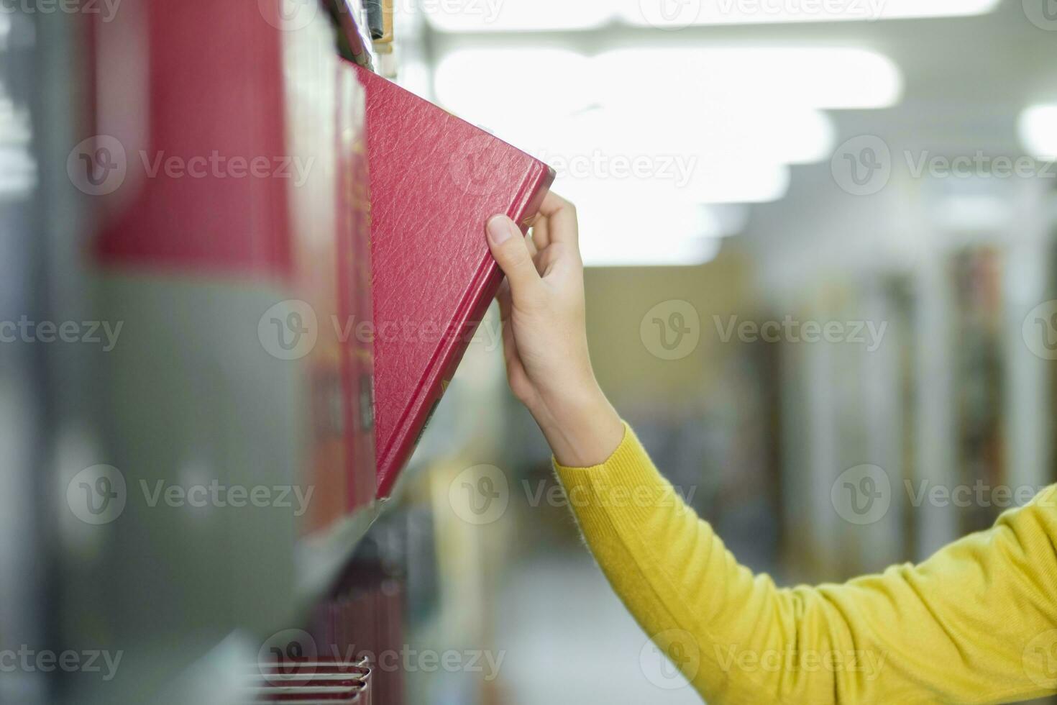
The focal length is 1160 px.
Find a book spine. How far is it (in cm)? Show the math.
Pixel: (461, 332)
Endpoints: (378, 493), (546, 167)
Span in the image = sqrt((546 - 378)**2 + (493 - 167)**2) = 367 px
Real span ~ 22.0 cm
Depth = focal length * real span / span in the image = 1160 * 22.0 / 367 = 69.5 cm
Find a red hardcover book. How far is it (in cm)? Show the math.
Pixel: (431, 250)
Endpoints: (386, 495), (446, 114)
Span in the image = sqrt((446 - 386)**2 + (495 - 114)**2) = 386 px
Real span ~ 23.0 cm
Depth = focal length * real span / span in the image = 1160 * 23.0 / 386 = 69.1 cm
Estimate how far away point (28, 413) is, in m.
0.594
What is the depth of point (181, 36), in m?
0.523
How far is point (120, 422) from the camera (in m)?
0.524
